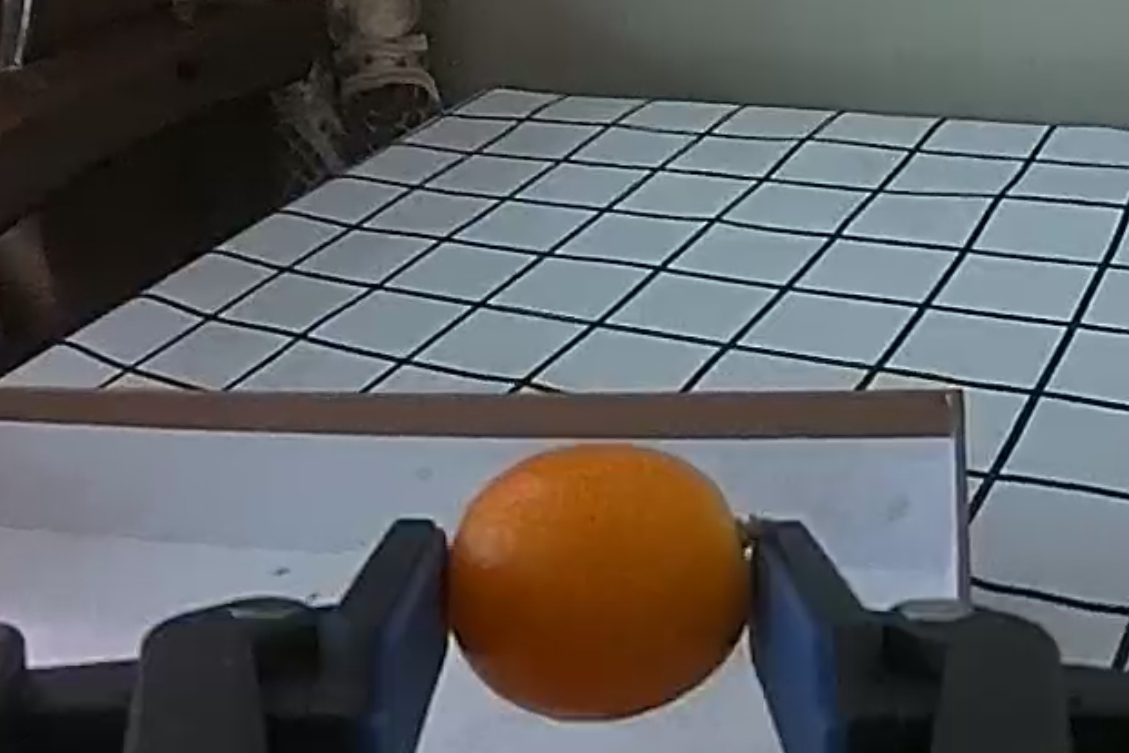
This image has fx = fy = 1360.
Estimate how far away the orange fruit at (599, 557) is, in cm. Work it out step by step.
Actual span ~ 2.8 cm
Endpoints: (599, 444), (599, 719)
Apparent span = 719 - 444 = 275 px
Distance = focal length * actual span / apparent span = 1360 * 2.8 / 275 = 13.8 cm
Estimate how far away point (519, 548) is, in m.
0.130
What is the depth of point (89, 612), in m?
0.314
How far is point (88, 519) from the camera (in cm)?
34.1
